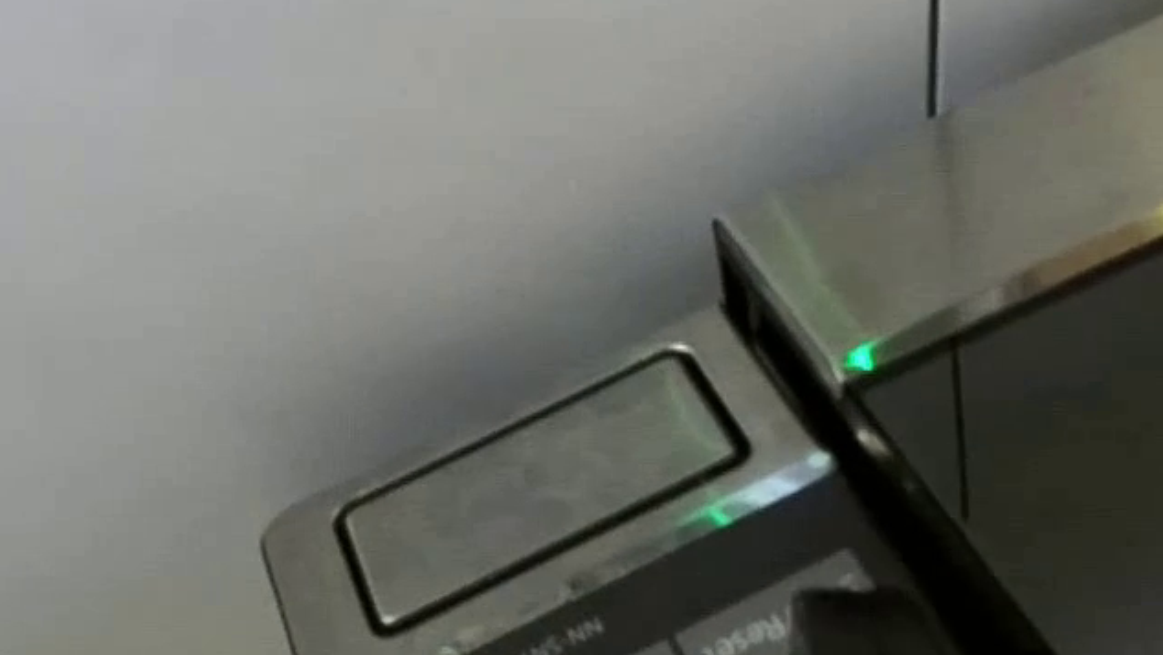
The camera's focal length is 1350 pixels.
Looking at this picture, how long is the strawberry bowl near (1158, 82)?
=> I don't see any strawberry bowl in this image.
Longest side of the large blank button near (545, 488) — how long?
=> 2.6 in, roughly.
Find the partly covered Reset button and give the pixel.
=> (732, 641)
